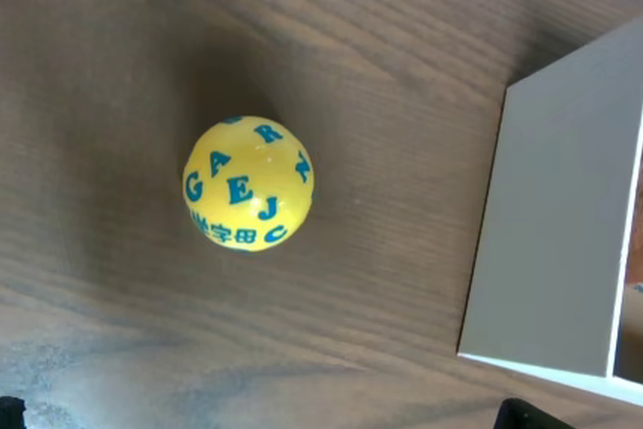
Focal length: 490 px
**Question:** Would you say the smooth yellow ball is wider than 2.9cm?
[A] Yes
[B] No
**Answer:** A

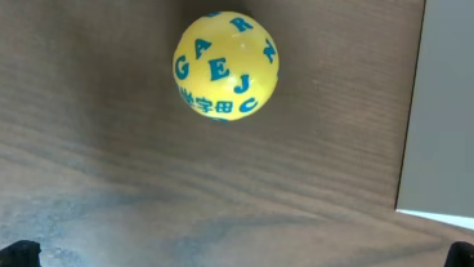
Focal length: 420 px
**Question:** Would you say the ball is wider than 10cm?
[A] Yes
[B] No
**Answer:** B

